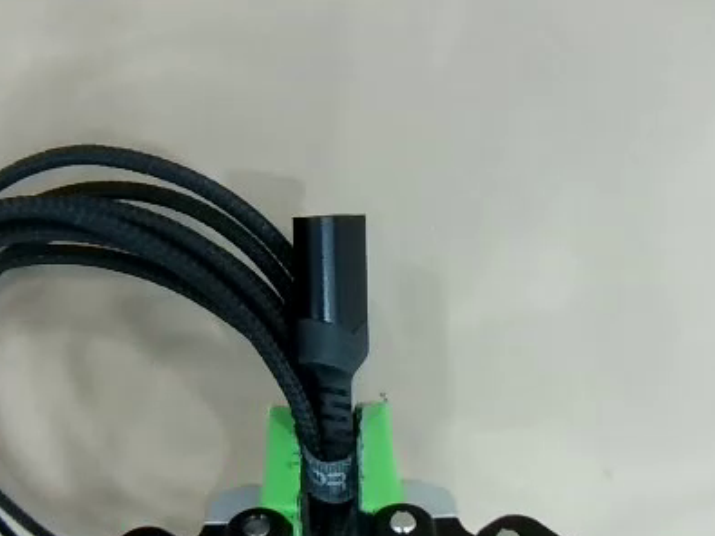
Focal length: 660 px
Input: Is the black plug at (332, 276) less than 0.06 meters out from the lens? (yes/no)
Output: No
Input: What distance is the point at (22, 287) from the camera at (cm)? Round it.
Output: 16 centimeters
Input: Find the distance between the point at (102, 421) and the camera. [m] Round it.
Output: 0.17 meters
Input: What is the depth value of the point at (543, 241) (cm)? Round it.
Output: 17 centimeters
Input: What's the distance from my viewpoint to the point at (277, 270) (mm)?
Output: 145 millimeters
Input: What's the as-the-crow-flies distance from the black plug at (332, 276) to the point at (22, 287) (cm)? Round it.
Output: 9 centimeters
